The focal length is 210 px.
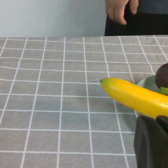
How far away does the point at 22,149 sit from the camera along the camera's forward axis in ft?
0.99

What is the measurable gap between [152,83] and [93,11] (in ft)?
1.43

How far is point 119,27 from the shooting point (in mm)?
652

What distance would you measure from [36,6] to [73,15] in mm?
131

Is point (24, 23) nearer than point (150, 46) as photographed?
No

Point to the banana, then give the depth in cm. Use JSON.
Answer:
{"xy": [136, 100], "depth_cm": 33.2}

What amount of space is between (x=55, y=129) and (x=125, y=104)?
11.9 centimetres

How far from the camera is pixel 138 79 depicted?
1.472ft

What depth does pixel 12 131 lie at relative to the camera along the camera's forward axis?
322 mm

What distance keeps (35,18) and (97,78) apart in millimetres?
408

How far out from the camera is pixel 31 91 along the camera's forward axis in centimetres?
39.3

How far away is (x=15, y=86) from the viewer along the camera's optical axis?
40.1 centimetres

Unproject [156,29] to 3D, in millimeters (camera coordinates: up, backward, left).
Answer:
(162, -652, -214)

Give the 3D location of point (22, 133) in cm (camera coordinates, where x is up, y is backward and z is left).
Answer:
(-7.6, -32.2, 9.5)

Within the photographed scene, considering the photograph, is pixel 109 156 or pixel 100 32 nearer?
pixel 109 156

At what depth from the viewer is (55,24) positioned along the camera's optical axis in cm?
76.2

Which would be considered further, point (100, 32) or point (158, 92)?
point (100, 32)

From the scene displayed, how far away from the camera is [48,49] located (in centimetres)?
51.0
